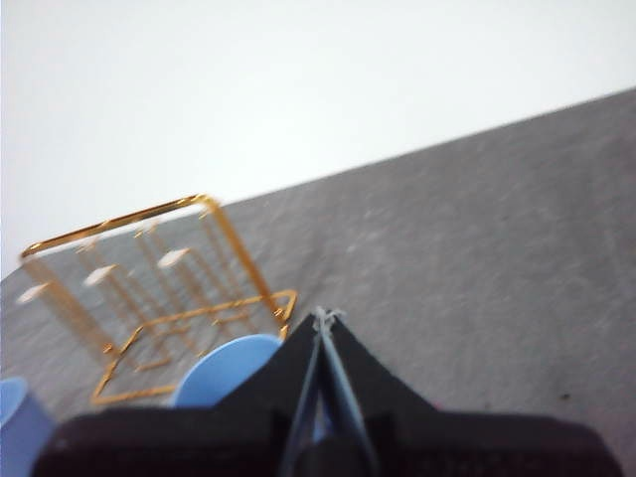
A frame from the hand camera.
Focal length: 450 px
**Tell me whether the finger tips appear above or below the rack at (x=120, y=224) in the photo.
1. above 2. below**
2.

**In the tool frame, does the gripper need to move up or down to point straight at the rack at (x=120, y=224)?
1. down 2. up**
1.

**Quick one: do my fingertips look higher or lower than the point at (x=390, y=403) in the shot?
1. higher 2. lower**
1.

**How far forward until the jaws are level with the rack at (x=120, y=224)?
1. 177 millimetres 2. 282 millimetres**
2.

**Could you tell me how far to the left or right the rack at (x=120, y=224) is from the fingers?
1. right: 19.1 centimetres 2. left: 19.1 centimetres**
2.

